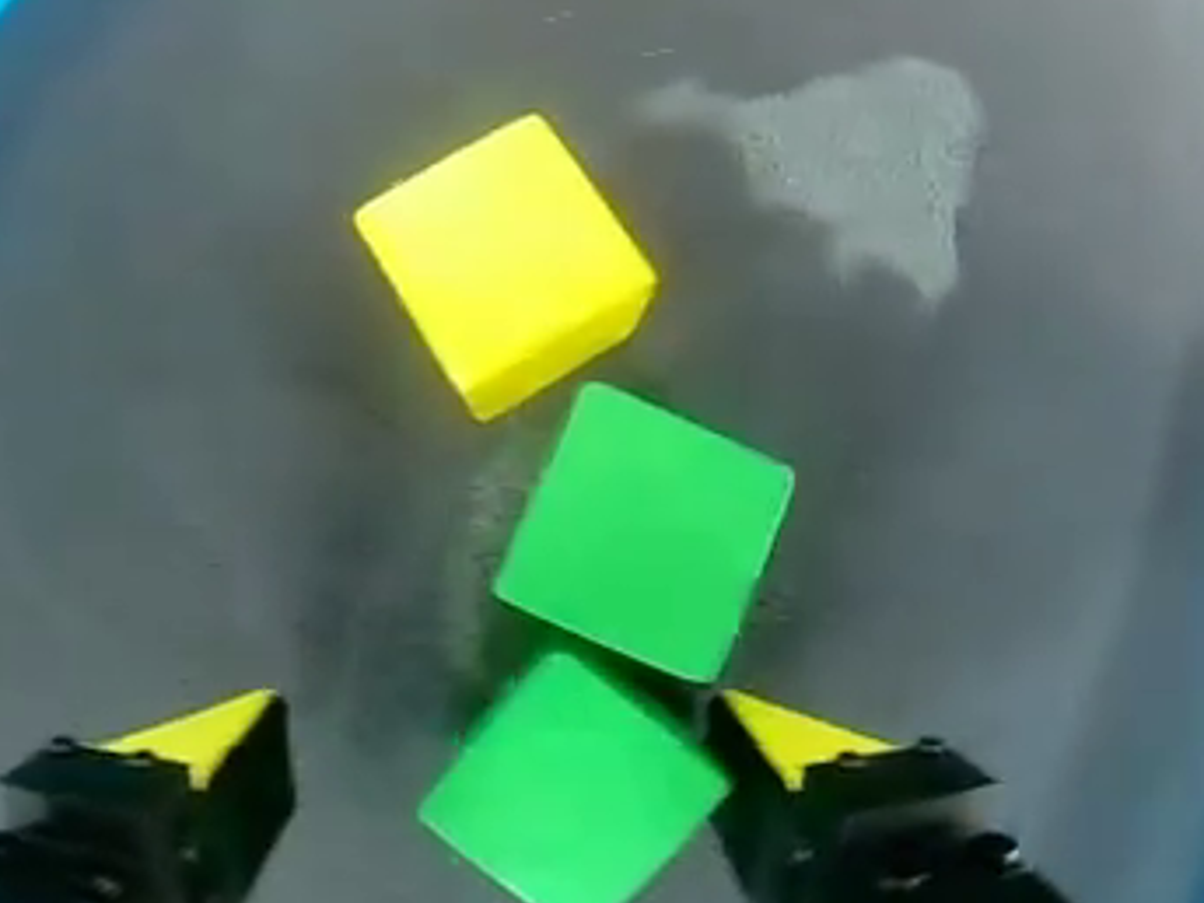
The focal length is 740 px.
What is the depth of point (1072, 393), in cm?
11.4
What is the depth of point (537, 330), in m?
0.09
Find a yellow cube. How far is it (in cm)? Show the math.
Pixel: (505, 260)
Edge pixels: (414, 323), (606, 201)
Apparent size = sqrt((606 - 414)**2 + (323 - 201)**2) = 227 px
Real size ~ 2.9 cm
Distance from the camera = focal length * real size / apparent size = 740 * 2.9 / 227 = 9.5 cm
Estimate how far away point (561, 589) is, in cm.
8.4
